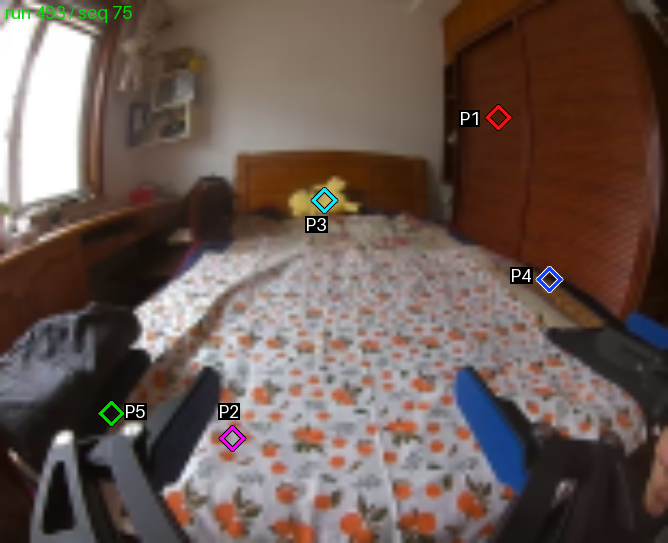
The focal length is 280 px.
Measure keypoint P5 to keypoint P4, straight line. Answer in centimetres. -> 133.2 cm
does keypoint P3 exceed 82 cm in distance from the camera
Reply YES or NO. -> YES
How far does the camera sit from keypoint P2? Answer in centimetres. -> 33.5 cm
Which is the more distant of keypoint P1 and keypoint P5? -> Keypoint P1
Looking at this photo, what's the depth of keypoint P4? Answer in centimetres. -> 87.0 cm
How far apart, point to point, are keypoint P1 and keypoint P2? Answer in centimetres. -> 180.1 cm
